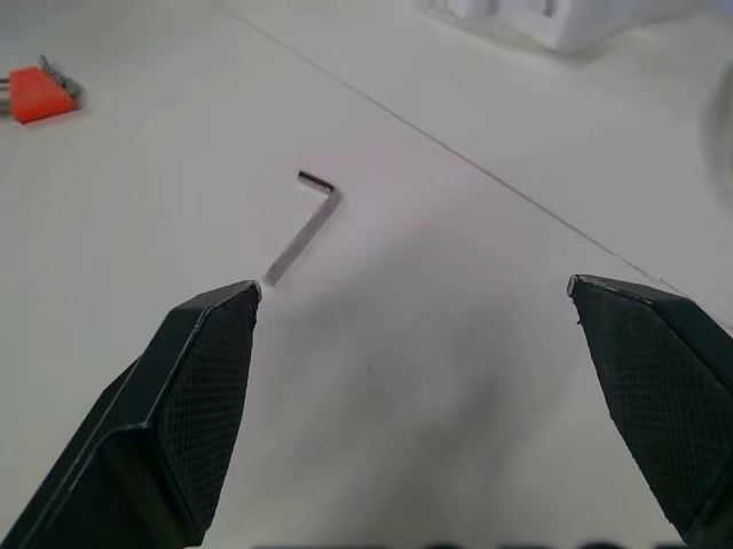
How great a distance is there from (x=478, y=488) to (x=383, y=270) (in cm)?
10.2

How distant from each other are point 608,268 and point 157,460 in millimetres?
238

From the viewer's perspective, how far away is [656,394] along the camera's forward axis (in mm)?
73

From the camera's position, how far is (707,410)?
0.063 m

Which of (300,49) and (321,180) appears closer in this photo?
(321,180)

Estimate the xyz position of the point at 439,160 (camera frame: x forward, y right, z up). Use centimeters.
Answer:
(27.9, 4.8, 6.9)

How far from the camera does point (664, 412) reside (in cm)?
7.1

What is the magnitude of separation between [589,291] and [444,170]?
0.625 feet

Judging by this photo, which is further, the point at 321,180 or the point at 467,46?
the point at 467,46

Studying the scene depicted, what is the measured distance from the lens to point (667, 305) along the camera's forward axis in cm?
7.5

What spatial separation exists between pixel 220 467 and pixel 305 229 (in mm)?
163

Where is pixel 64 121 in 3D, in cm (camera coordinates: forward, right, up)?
(26.2, -17.3, 8.8)

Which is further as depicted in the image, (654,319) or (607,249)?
(607,249)

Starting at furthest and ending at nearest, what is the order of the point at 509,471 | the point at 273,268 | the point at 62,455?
the point at 273,268
the point at 509,471
the point at 62,455

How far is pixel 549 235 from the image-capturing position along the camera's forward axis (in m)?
0.248

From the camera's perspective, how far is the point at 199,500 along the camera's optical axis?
0.068 meters

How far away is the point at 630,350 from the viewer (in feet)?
0.262

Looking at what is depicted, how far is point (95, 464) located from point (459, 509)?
12.3 cm

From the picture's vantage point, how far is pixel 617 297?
0.275 feet

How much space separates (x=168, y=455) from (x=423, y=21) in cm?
41.5

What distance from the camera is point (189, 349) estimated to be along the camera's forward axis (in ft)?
0.223

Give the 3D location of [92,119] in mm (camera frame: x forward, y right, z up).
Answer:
(266, -159, 91)

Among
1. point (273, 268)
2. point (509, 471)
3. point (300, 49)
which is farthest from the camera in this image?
point (300, 49)
